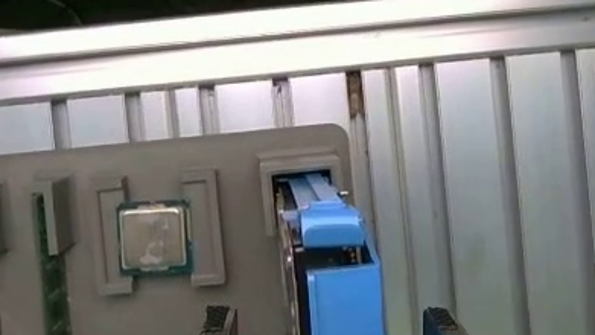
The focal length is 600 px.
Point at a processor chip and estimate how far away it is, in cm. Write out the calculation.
Position in the image: (152, 227)
Endpoints: (154, 203), (154, 273)
Size in the image = 273 - 203 = 70 px
Physical size ≈ 3.6 cm
Distance from the camera = focal length × physical size / size in the image = 600 × 3.6 / 70 = 30.9 cm
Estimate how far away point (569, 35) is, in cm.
32.8
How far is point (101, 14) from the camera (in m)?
1.141
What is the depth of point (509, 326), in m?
0.328
